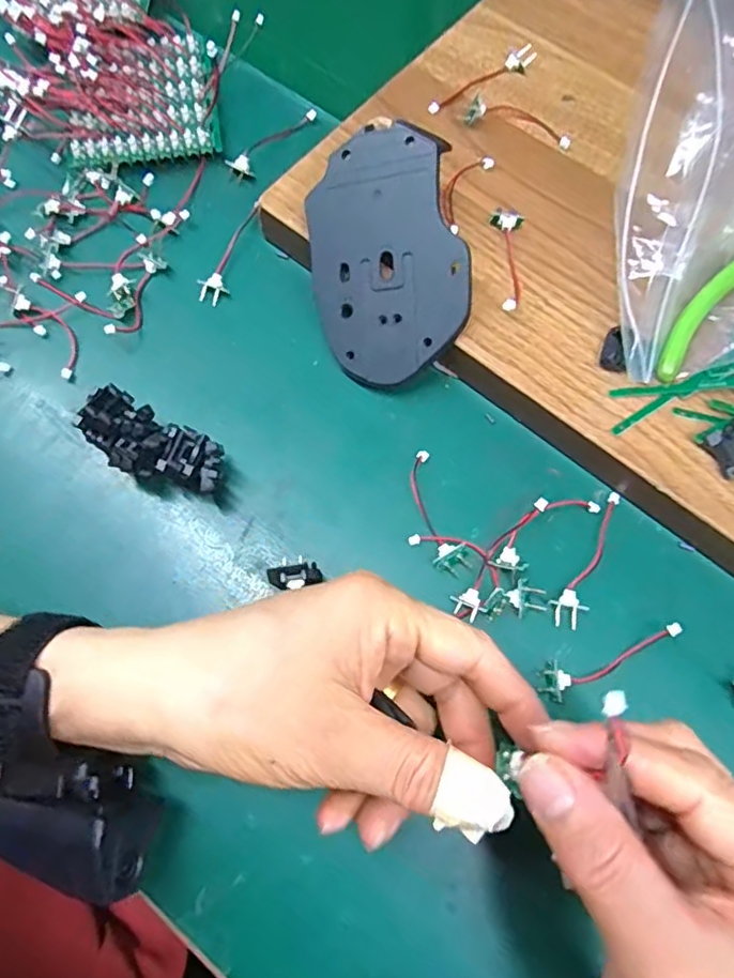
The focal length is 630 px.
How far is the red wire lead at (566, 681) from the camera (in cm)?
26.3
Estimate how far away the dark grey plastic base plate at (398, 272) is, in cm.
29.0
